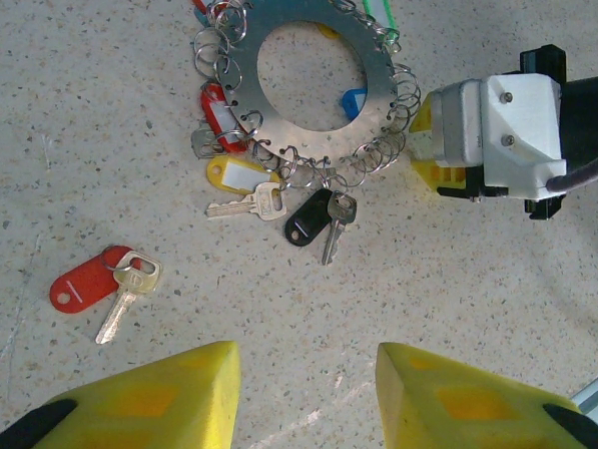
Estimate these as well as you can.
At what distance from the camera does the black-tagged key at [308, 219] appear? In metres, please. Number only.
0.265

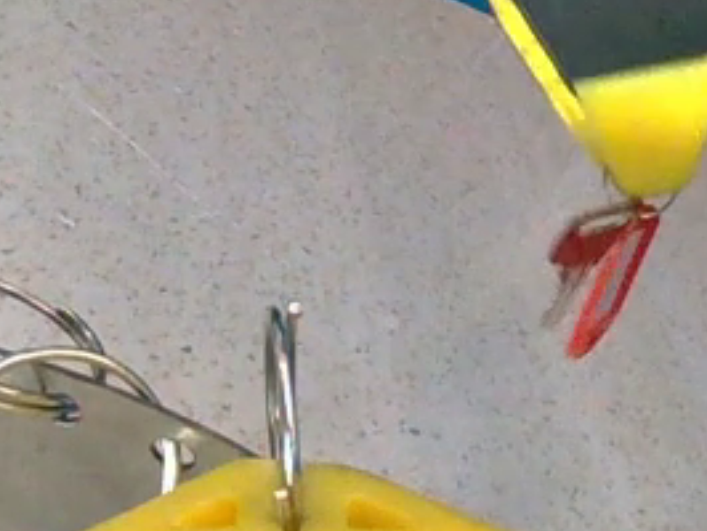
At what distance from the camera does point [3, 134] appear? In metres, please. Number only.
0.418

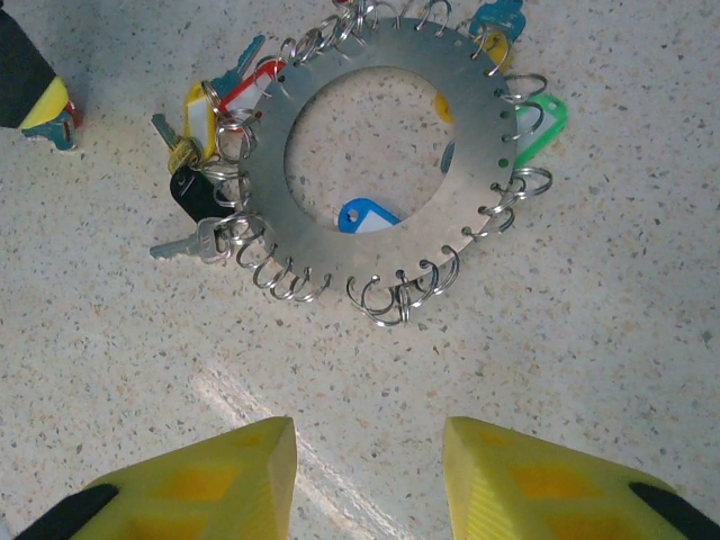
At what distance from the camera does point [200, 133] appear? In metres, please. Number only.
0.249

